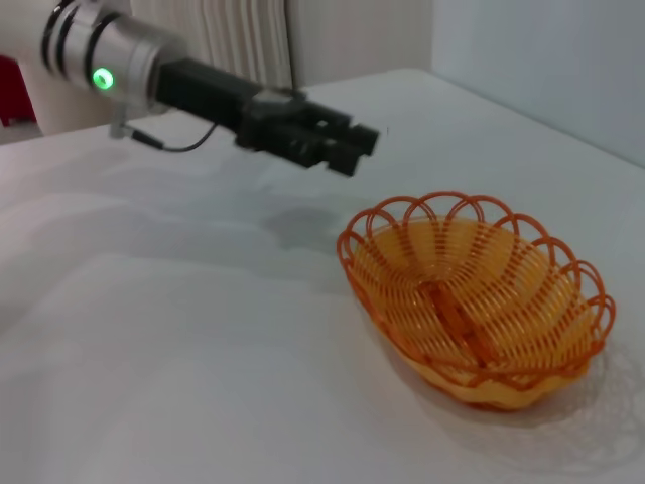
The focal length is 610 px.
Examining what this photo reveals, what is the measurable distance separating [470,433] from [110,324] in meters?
0.23

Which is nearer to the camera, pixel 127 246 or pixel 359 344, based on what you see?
pixel 359 344

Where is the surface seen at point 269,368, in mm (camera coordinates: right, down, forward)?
(-34, 71, 345)

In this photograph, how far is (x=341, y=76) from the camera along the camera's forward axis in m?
1.27

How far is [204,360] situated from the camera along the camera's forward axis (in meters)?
0.35

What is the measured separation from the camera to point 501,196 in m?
0.50

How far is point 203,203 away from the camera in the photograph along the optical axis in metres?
0.53

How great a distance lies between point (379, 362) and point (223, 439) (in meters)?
0.09

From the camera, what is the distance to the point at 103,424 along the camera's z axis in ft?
1.05

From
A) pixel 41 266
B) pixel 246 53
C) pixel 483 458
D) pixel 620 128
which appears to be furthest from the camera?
pixel 246 53

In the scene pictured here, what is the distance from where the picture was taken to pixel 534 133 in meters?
0.60

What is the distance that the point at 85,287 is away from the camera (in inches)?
16.87

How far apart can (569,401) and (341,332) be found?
0.13m

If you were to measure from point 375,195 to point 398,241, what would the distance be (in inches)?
4.80

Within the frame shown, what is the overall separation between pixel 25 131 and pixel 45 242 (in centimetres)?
185.1

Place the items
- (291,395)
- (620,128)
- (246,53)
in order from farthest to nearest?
(246,53)
(620,128)
(291,395)

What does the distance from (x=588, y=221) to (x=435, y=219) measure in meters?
0.13

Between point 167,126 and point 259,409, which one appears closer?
point 259,409

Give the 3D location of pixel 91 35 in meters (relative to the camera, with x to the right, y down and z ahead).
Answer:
(-0.144, -0.125, 0.372)

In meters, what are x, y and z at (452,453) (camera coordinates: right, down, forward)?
(0.057, 0.098, 0.286)

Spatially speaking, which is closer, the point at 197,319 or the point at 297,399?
the point at 297,399

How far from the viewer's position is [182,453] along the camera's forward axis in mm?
298

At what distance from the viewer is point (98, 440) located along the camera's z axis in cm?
31.0
